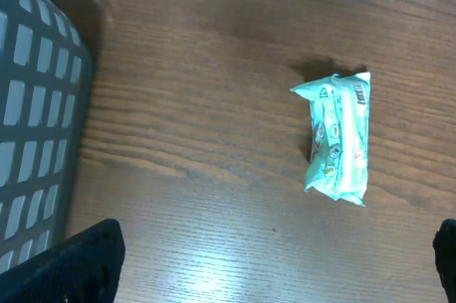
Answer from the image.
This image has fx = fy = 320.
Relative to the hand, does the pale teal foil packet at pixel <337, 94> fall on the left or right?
I'd say right.

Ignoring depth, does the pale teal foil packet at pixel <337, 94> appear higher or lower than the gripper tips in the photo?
The pale teal foil packet at pixel <337, 94> is higher in the photo.

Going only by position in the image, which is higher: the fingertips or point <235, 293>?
In the image, the fingertips appear higher than point <235, 293>.

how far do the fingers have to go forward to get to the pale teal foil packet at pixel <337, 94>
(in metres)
It's 0.195 metres.

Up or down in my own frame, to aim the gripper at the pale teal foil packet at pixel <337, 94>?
You'd move down.

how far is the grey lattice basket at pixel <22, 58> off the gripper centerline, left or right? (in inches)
Maybe 5.8 inches to the left.

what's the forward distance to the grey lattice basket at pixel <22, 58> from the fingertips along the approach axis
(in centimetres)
Around 11.5 centimetres forward.

